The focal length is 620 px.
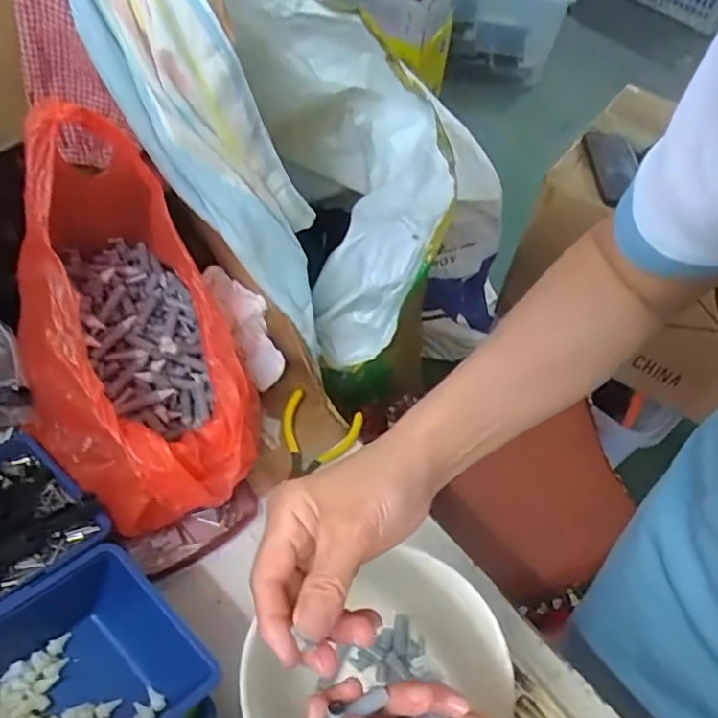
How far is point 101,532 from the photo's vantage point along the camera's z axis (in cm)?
45.6

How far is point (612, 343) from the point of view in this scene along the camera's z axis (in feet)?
1.224

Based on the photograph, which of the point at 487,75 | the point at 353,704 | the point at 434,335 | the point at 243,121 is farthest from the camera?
the point at 487,75

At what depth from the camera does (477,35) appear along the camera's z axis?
7.225ft

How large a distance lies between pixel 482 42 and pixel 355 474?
2.256m

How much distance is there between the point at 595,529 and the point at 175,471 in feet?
3.122

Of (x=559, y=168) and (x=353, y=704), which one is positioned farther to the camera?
(x=559, y=168)

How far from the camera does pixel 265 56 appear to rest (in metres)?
0.791

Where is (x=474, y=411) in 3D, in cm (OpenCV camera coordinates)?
(6.2, 2.9, 32.9)

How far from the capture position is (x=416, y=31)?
170.0cm

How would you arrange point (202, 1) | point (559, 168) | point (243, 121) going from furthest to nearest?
point (559, 168)
point (243, 121)
point (202, 1)

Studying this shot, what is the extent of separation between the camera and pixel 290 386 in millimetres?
587

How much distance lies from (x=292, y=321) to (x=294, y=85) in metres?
0.441

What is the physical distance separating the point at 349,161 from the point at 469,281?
36.1cm

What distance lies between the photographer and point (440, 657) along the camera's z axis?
0.428 m

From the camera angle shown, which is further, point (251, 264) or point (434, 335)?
point (434, 335)

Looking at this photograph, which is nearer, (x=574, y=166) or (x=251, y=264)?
(x=251, y=264)

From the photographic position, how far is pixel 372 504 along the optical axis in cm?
28.2

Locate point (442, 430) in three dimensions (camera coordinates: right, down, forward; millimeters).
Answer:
(43, 38, 315)

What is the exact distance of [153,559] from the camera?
0.486m

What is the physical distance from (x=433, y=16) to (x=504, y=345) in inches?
64.99

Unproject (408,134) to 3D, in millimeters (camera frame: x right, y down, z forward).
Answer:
(57, -254, 745)

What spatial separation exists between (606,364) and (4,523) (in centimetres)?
43.6
